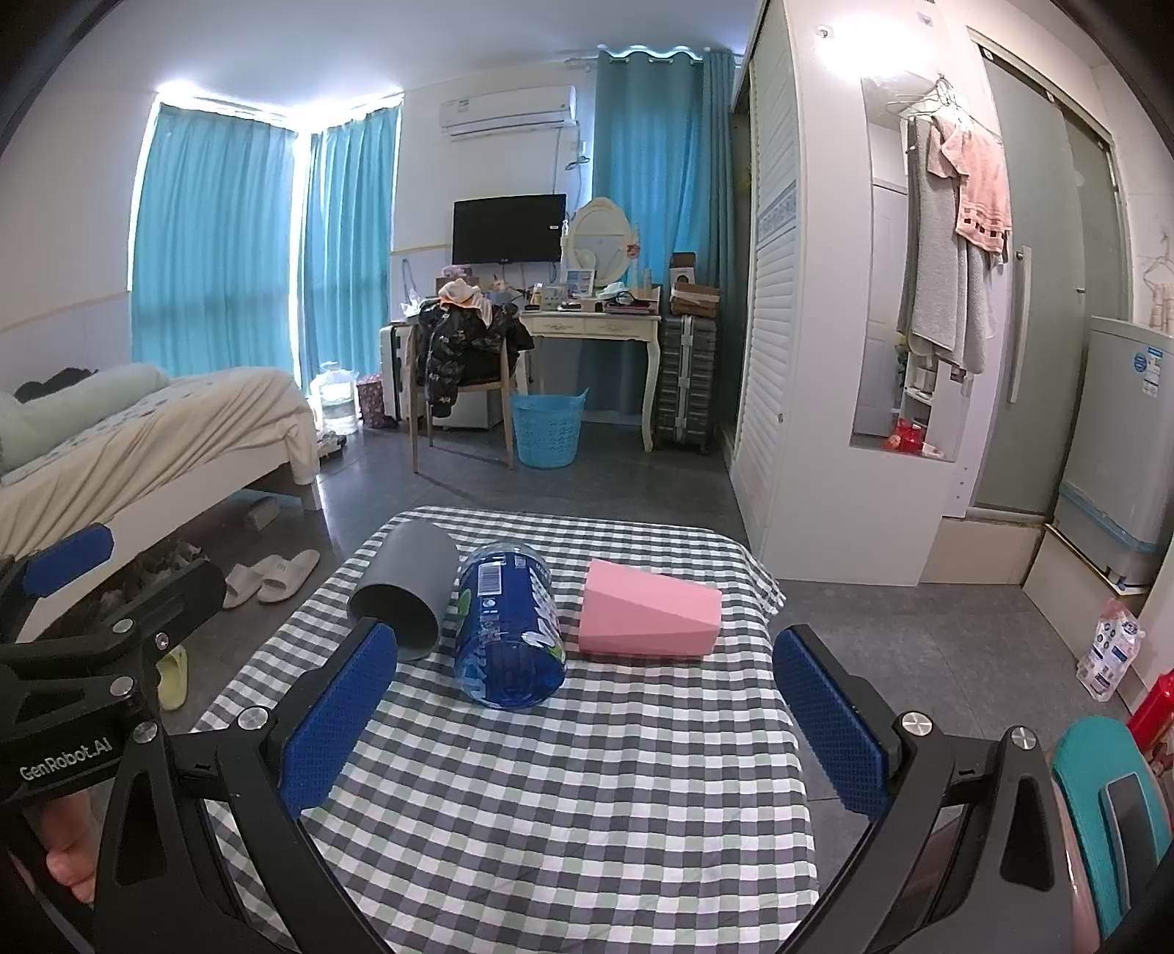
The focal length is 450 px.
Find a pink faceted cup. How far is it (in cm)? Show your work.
Location: (646, 610)
Edges: (581, 605), (720, 627)
Size in the image = √((720 - 581)² + (627 - 605)²) = 141 px
True size ≈ 9.7 cm
Distance = focal length × true size / size in the image = 450 × 9.7 / 141 = 31.0 cm
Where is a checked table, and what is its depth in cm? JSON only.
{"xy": [587, 793], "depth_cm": 21.2}
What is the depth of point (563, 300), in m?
2.326
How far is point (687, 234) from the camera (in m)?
2.284
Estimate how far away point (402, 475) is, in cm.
198.6
